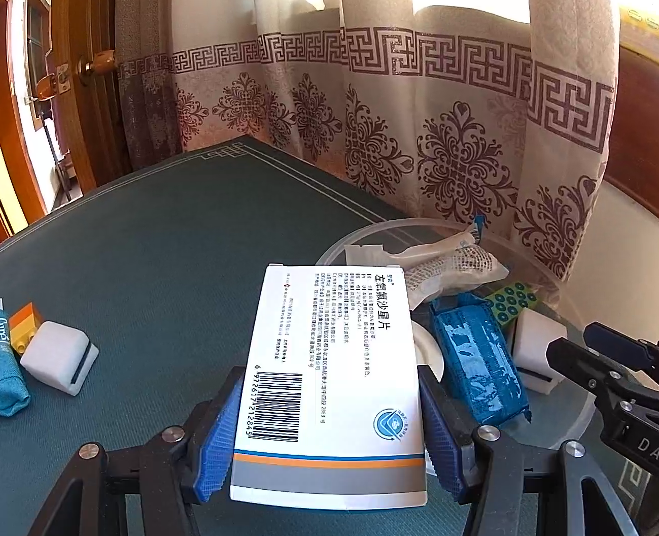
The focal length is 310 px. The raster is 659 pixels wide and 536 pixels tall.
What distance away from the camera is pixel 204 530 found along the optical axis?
11.2cm

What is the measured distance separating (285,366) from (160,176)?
0.458 meters

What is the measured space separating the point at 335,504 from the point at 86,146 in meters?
0.660

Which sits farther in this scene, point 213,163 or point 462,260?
point 213,163

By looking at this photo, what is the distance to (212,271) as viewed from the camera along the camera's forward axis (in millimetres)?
267

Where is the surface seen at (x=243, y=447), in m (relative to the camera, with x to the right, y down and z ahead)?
(-0.029, 0.059, 0.088)

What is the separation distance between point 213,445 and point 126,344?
0.179 meters

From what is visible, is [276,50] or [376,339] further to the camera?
[276,50]

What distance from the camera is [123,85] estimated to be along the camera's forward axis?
59.3cm

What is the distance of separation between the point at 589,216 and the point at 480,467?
0.760ft

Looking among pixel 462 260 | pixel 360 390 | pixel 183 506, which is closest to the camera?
pixel 183 506

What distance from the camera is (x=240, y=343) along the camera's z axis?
21.1 cm

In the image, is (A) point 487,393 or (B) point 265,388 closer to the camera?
(B) point 265,388

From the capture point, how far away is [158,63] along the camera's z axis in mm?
599

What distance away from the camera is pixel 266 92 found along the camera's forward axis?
0.438 meters

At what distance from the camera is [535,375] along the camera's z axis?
17.3cm

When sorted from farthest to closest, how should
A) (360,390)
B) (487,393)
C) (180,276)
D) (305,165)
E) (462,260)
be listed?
(305,165) > (180,276) > (462,260) > (487,393) > (360,390)

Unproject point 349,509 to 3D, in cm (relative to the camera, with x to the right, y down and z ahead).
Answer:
(0.6, 7.4, 7.5)

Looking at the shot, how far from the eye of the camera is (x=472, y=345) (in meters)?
0.176

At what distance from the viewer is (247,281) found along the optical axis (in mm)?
260

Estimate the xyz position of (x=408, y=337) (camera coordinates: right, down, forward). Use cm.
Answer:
(3.0, 2.7, 11.6)

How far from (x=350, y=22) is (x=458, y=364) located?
0.310 m

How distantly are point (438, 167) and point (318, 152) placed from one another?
222mm
